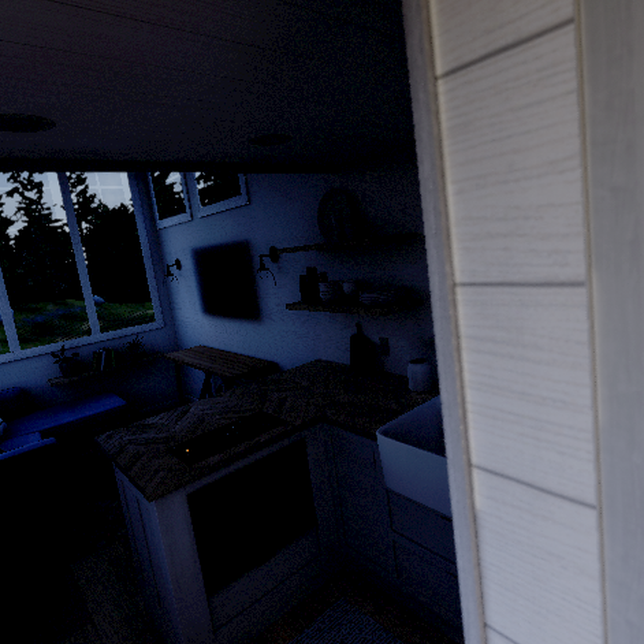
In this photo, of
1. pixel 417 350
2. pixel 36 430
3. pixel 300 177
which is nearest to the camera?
pixel 417 350

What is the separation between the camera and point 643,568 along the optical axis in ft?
1.30

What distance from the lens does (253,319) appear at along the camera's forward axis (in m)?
4.63

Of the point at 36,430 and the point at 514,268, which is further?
the point at 36,430

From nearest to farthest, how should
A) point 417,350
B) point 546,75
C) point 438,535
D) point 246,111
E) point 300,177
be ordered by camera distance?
point 546,75 < point 246,111 < point 438,535 < point 417,350 < point 300,177

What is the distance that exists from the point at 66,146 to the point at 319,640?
8.81ft

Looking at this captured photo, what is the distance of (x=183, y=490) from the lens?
7.16 feet

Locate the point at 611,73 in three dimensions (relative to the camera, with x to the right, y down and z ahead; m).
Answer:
(0.23, -0.20, 0.33)

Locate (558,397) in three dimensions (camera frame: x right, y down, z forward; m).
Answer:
(0.23, 0.07, 0.42)

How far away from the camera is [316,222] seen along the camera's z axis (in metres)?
3.48

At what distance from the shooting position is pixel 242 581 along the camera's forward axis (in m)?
2.43

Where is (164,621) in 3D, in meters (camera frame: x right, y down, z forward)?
(-0.82, 1.58, 2.48)

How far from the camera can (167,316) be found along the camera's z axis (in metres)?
6.41

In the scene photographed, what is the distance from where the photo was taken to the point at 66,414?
204 inches

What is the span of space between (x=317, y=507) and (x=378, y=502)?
44 cm

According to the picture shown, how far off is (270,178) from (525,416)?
3718 millimetres

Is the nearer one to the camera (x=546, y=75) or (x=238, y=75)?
(x=546, y=75)

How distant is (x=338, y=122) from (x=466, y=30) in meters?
1.69

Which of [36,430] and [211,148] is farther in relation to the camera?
[36,430]

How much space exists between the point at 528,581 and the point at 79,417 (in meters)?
5.41

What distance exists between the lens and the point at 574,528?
1.43 feet

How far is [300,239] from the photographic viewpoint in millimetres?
3696

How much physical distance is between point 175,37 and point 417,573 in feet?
8.22
